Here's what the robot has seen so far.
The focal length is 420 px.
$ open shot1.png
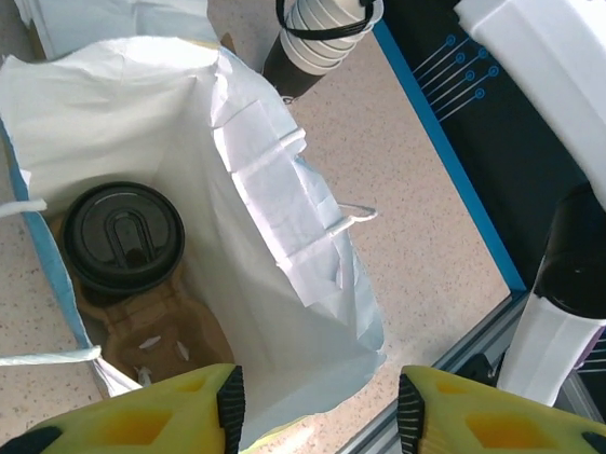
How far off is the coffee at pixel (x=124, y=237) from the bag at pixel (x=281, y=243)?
roughly 13 cm
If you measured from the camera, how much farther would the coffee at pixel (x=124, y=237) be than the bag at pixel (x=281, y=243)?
4 cm.
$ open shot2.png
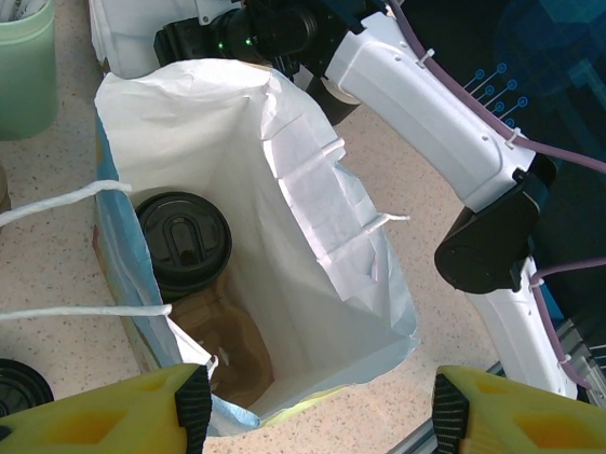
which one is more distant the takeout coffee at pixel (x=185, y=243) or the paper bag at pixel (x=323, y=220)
It would be the takeout coffee.
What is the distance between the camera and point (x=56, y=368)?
Somewhere near 38 cm.
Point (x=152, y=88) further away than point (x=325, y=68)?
no
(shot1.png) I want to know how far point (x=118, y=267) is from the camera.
Looks like 30 cm.
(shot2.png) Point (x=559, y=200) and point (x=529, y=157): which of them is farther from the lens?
My answer is point (x=559, y=200).
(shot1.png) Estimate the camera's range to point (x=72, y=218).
It's 30 cm away.
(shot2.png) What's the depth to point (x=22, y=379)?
About 33 cm from the camera.
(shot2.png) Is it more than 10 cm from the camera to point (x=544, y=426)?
no
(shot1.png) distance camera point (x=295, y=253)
Somewhere near 27 cm.
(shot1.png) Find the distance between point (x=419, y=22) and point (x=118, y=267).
roughly 73 cm
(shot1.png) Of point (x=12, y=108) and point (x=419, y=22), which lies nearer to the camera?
The nearer one is point (x=12, y=108).
